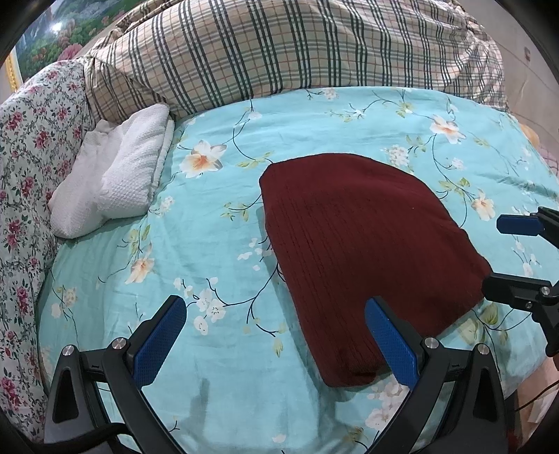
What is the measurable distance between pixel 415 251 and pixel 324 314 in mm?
104

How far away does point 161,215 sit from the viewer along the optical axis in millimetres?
328

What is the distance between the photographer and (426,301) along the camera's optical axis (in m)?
0.15

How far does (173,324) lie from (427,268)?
0.20 meters

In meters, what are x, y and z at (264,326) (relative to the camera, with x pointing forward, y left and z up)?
(0.212, 0.011, -0.096)

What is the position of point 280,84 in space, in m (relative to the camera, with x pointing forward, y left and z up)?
(0.442, -0.013, 0.375)

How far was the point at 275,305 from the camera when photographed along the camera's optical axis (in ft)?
0.74

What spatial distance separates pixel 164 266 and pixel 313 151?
0.32 m

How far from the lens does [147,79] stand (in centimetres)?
36.0

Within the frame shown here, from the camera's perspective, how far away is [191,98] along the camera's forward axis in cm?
43.9

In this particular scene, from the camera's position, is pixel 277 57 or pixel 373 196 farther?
pixel 277 57

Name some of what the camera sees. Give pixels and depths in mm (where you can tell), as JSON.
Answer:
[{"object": "folded white waffle-textured cloth", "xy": [111, 174], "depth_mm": 316}, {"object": "rose-print cover", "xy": [24, 164]}, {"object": "turquoise flowered bedsheet", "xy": [216, 265], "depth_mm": 264}, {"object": "dark red knitted garment", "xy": [363, 244], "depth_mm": 178}, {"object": "plaid quilt", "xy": [286, 49], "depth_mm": 361}]

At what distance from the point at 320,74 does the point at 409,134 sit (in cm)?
26.2

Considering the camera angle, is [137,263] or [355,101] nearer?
[137,263]

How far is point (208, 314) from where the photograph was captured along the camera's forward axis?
0.742 ft

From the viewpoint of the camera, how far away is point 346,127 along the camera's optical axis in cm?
39.1

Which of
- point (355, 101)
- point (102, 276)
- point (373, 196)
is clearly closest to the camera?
point (373, 196)

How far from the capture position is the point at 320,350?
151 mm
